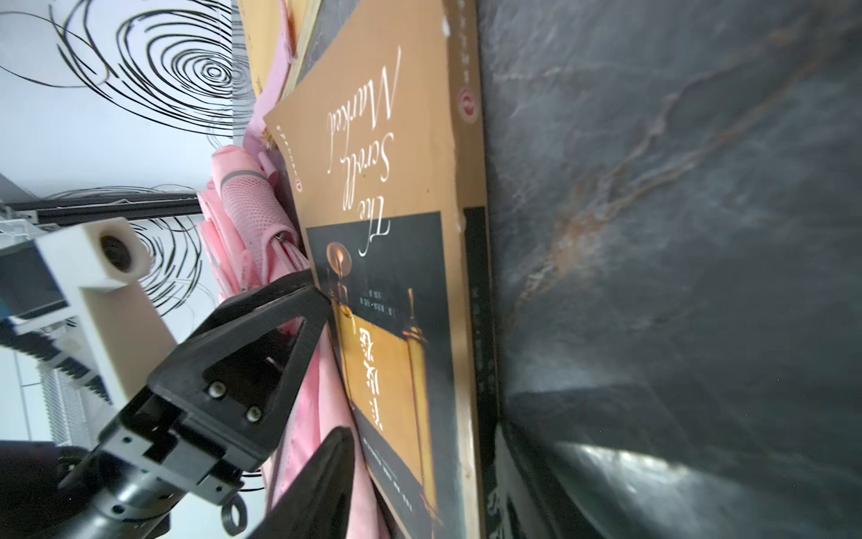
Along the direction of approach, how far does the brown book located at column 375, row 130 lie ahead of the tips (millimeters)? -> 50 millimeters
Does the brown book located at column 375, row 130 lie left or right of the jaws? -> left
